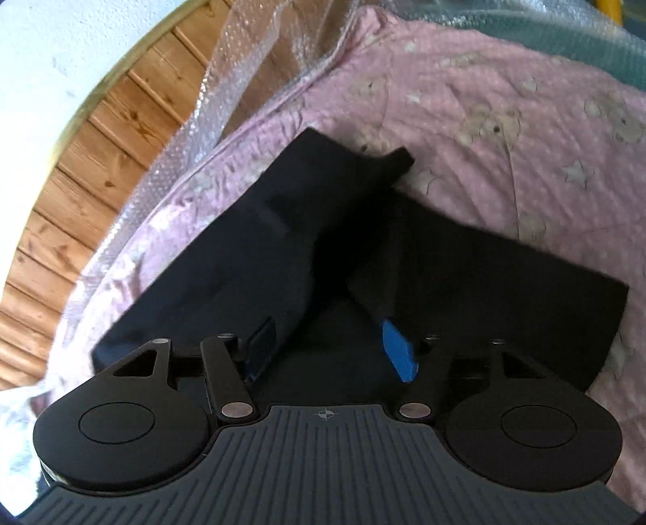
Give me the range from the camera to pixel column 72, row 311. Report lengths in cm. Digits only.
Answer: 42.4
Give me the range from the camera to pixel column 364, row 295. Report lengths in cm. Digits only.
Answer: 18.2
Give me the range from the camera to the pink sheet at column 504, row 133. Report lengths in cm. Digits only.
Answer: 20.9
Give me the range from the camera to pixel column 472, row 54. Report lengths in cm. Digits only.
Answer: 27.3
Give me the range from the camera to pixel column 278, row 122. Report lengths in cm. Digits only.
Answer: 39.6
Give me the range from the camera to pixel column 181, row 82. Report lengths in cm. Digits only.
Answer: 37.4
